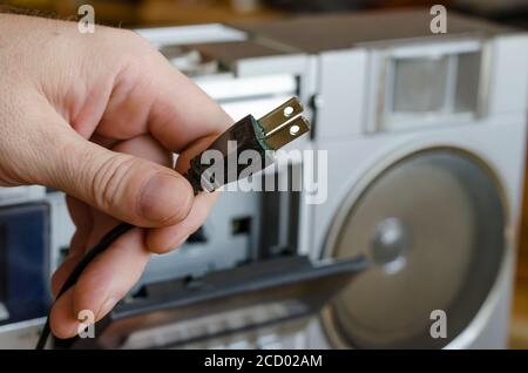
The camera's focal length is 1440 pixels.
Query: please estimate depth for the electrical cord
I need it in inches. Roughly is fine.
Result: Approximately 25 inches.
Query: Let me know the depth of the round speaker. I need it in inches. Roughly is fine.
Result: It's roughly 42 inches from the lens.
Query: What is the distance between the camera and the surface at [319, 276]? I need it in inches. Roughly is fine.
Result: Around 36 inches.
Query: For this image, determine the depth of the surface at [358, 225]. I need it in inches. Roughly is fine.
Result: It's roughly 40 inches from the lens.
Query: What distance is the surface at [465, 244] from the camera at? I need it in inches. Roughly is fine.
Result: Approximately 43 inches.
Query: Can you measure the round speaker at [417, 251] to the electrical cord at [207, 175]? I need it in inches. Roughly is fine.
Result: 18 inches
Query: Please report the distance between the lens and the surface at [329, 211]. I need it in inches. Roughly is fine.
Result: Somewhere near 39 inches.
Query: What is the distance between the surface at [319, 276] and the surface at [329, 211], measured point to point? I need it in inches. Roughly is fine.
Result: I'd say 4 inches.
